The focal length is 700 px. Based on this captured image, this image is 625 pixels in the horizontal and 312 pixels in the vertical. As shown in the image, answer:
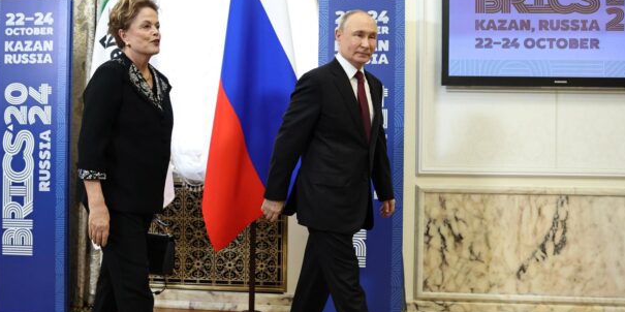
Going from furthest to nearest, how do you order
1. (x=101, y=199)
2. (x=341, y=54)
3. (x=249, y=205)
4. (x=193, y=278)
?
(x=193, y=278), (x=249, y=205), (x=341, y=54), (x=101, y=199)

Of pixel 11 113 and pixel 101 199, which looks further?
pixel 11 113

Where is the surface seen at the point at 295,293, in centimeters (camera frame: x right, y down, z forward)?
(-7, 58, 294)

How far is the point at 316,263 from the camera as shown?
2.84 metres

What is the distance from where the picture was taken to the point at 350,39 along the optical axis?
2.74m

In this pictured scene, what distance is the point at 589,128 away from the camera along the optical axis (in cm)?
404

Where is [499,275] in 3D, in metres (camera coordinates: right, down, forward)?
(1.07, 0.69, 4.03)

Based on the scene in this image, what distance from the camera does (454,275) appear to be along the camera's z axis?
13.3 feet

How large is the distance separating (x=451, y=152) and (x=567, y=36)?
0.92 m

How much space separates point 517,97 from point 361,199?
1712mm

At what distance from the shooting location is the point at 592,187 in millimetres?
4035

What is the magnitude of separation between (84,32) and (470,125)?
7.57 ft

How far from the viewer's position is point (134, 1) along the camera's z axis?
2.34 metres

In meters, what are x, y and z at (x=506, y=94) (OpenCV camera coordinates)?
(1.11, -0.35, 4.05)

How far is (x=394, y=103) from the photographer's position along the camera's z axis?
359 cm

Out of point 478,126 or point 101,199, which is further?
point 478,126

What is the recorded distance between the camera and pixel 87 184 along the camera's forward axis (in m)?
2.20

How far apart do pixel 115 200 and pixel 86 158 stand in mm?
168

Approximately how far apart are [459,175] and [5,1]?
106 inches

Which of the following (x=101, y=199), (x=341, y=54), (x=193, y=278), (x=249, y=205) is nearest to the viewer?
(x=101, y=199)

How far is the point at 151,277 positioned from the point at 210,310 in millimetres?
422

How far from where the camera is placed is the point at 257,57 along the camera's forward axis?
351cm
